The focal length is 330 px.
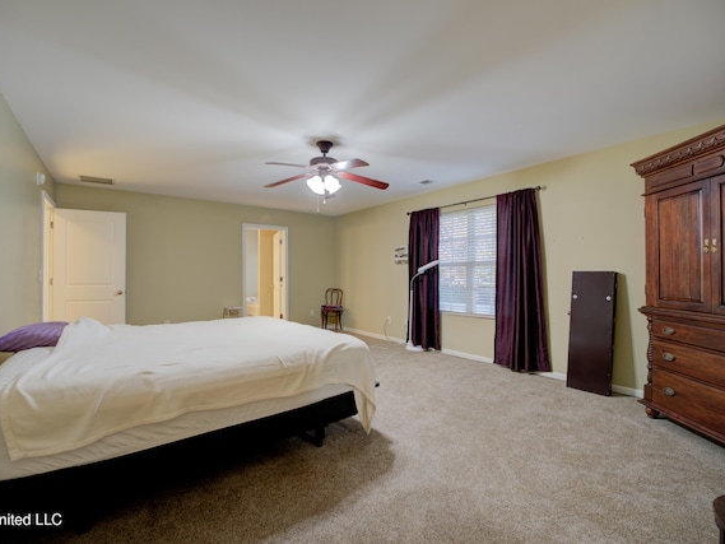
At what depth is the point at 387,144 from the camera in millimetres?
3307

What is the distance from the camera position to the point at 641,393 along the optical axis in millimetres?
3209

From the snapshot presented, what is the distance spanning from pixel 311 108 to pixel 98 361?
7.29 ft

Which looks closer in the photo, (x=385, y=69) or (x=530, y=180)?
(x=385, y=69)

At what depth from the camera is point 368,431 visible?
7.95 feet

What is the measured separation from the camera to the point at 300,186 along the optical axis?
481 centimetres

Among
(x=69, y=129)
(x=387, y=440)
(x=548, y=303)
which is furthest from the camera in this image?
(x=548, y=303)

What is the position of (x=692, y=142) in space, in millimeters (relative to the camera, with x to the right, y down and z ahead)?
(2359, -932, 2402)

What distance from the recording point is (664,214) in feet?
8.71

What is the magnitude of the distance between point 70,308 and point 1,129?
9.25ft

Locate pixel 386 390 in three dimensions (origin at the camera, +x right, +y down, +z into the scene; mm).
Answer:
(243, 1207, 3392)

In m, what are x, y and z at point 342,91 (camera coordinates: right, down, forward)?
(-0.15, -1.27, 2.32)

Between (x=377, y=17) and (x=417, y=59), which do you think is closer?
(x=377, y=17)

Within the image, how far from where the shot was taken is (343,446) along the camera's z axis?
7.64 ft

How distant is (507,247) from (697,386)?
2192mm

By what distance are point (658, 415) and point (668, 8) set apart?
287 centimetres

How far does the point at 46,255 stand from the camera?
427 centimetres

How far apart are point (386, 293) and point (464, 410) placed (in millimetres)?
3266

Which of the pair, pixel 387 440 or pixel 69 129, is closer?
pixel 387 440

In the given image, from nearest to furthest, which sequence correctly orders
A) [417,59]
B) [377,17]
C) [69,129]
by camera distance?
[377,17] → [417,59] → [69,129]

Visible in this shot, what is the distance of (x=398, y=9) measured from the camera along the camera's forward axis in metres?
1.63

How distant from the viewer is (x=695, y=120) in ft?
9.29

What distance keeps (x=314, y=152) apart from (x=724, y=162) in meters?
3.21
